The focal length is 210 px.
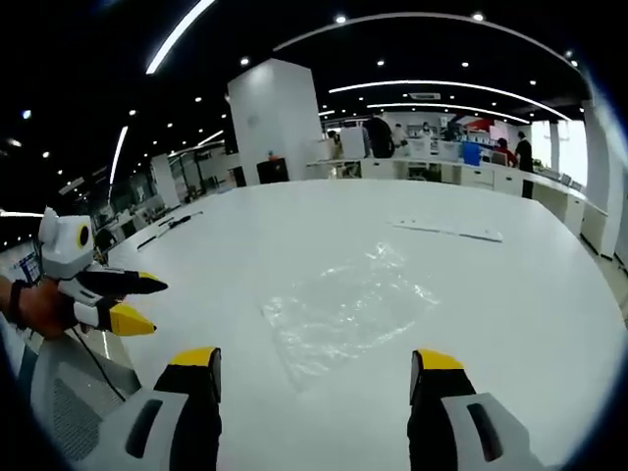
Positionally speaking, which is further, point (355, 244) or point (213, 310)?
point (355, 244)

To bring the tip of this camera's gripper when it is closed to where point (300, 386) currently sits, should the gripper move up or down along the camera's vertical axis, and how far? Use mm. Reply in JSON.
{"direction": "down", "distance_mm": 85}

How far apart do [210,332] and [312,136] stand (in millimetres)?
3069

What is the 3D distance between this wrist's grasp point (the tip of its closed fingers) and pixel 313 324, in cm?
13.8

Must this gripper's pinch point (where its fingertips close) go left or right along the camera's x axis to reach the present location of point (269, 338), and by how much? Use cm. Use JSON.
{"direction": "left", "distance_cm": 7.0}

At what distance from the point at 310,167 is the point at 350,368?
2.731 m

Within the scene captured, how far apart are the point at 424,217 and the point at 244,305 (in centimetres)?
48.9

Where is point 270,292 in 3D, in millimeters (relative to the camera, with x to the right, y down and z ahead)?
(-73, 69, 330)

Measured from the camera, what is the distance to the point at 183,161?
465.3 centimetres

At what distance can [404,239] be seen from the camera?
0.418 m

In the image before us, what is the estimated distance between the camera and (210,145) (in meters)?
5.105

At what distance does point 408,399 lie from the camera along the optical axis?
145 mm

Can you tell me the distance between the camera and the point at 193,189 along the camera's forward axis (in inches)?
198.38

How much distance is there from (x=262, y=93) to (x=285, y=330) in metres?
2.980

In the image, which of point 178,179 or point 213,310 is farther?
point 178,179

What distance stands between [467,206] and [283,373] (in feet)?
2.286

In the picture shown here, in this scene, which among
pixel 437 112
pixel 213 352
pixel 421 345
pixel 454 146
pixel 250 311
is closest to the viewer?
pixel 213 352

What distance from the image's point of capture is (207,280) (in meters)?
0.390

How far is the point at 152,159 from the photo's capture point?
12.894 feet

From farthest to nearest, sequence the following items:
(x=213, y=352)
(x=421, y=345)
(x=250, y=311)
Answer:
(x=250, y=311) > (x=421, y=345) > (x=213, y=352)

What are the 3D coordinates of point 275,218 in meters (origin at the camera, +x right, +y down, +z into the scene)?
(-0.132, -0.107, 0.671)

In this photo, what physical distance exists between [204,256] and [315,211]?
1.221ft

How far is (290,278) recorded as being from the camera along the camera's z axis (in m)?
0.360

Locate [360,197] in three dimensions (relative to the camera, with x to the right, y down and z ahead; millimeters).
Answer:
(169, -198, 742)

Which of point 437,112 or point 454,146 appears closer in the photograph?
point 454,146

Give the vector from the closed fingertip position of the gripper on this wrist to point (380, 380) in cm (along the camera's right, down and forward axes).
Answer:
(5.5, 7.6, 4.5)

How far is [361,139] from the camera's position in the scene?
213.8 centimetres
